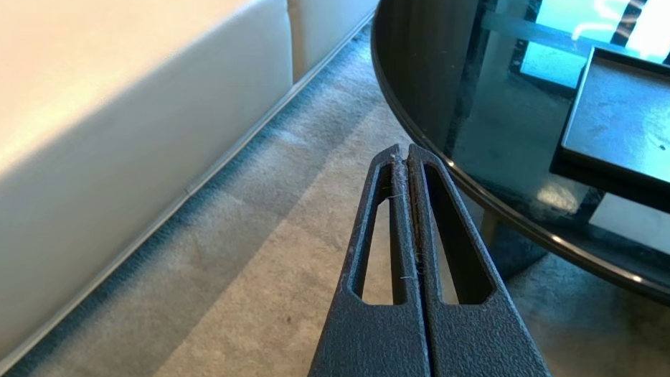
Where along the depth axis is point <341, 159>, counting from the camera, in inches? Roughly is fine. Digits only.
45
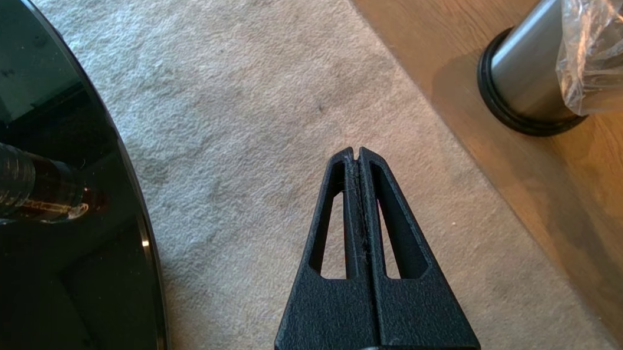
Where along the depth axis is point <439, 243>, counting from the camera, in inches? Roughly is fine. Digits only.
27
